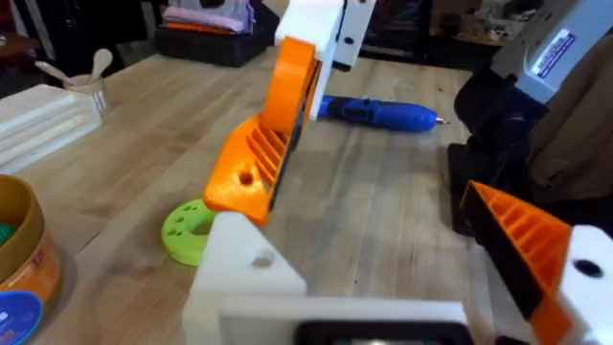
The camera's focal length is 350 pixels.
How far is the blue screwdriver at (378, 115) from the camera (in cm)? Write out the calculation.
True size ≈ 4.4 cm
Opposite edges: (377, 126), (380, 101)
Size in the image = √((380 − 377)² + (126 − 101)²) = 25 px
Depth = focal length × true size ÷ size in the image = 350 × 4.4 ÷ 25 = 61.6 cm
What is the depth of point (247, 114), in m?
0.64
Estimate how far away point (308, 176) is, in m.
0.49
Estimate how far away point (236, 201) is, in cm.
20.5
